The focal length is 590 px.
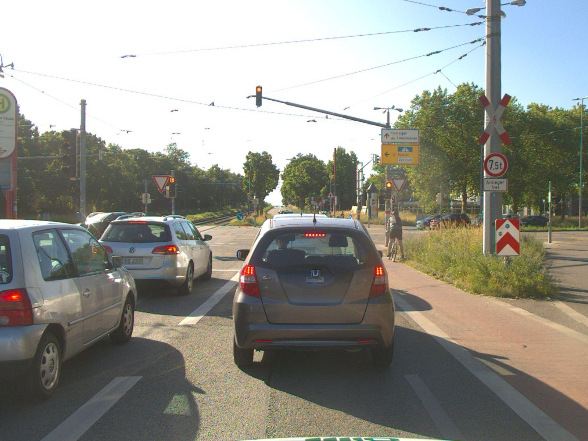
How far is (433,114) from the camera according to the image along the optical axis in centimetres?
7341

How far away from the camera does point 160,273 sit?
430 inches

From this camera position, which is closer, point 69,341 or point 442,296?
point 69,341

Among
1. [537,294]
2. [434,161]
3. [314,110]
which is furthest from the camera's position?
[434,161]

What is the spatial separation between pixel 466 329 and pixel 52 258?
218 inches

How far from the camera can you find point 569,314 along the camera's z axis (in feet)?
31.7

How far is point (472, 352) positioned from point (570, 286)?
8197 mm

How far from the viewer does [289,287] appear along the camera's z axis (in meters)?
5.72

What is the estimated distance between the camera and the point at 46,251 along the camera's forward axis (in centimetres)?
571

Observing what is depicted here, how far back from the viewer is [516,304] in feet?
35.3

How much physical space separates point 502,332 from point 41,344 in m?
5.88

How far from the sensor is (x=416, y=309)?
10127mm

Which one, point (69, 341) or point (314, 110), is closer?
point (69, 341)

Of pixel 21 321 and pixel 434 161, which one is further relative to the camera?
pixel 434 161

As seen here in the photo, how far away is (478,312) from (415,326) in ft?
5.97

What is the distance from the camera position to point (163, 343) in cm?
722

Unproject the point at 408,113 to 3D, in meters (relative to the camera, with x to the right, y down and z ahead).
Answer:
(15.16, -13.52, 78.18)

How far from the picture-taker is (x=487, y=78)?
1478 centimetres

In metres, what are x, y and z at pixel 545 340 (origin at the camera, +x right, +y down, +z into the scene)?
(3.25, 1.47, 7.53)

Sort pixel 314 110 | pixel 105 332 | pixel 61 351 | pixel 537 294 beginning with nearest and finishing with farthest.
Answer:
pixel 61 351
pixel 105 332
pixel 537 294
pixel 314 110

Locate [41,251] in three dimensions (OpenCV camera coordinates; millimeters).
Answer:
(-2369, 280, 5692)

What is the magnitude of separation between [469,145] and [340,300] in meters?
71.7

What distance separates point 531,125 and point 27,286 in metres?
81.3
